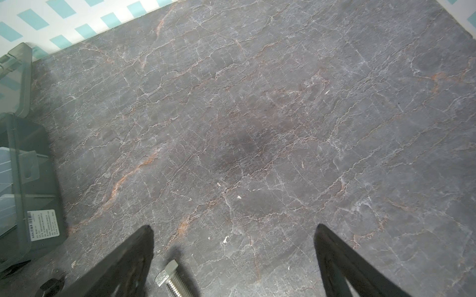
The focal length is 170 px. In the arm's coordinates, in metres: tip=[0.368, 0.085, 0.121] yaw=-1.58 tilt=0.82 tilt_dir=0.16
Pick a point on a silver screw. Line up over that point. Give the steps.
Silver screw: at (171, 280)
Going straight down, the gripper lands at: (249, 220)
Error right in the picture ≈ -0.084 m
Error up in the picture ≈ -0.055 m
Picture right, in the arm's axes = (cos(yaw), sin(yaw)) = (cos(-1.58), sin(-1.58)) = (-0.009, -1.000)
Picture up, in the arm's axes = (-sin(yaw), cos(yaw)) = (1.000, -0.009)
Move = error right × picture right + error up × picture up = -0.084 × (-0.009, -1.000) + (-0.055) × (1.000, -0.009) = (-0.054, 0.084) m
New position = tip + move = (0.368, 0.085) + (-0.054, 0.084) = (0.314, 0.169) m
Length of the move = √((-0.054)² + 0.084²) = 0.100 m
Already lined up (within 0.02 m)? 0.100 ≥ 0.02, so no
